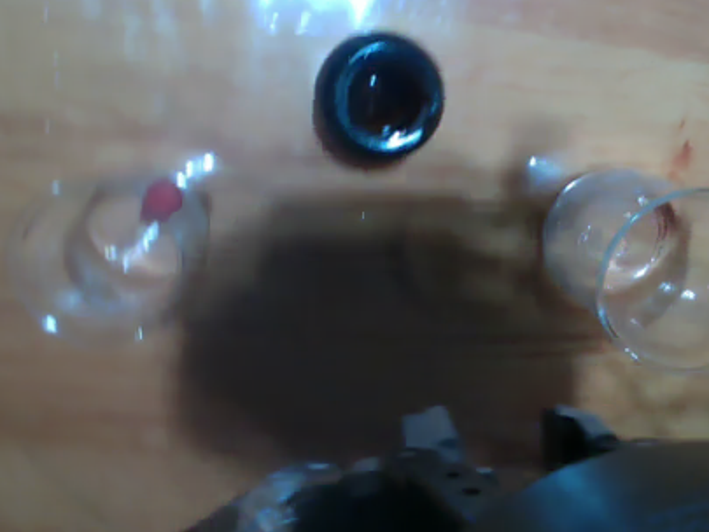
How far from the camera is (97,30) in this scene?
1.270 ft

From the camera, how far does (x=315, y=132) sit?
403 millimetres

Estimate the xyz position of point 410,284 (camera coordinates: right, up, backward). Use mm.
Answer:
(30, -10, -426)

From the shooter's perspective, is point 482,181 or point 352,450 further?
point 352,450

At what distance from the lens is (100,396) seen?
43.5 centimetres

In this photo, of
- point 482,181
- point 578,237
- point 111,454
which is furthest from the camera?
point 111,454

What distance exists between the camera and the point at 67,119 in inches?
15.63

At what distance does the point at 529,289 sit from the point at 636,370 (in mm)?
79

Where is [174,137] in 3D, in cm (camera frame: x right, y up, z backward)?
(-9.1, 6.5, -40.1)

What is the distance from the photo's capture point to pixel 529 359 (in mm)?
440

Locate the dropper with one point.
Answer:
[154,210]

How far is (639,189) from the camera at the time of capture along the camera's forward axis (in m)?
0.367

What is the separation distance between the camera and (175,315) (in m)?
0.425

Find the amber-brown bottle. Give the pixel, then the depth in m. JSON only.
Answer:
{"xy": [379, 97], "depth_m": 0.306}

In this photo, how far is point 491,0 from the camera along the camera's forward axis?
0.391 m

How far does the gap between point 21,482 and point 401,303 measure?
23.3 cm

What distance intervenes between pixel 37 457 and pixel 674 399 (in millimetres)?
357

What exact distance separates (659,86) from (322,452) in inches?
10.51

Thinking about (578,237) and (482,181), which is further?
(482,181)
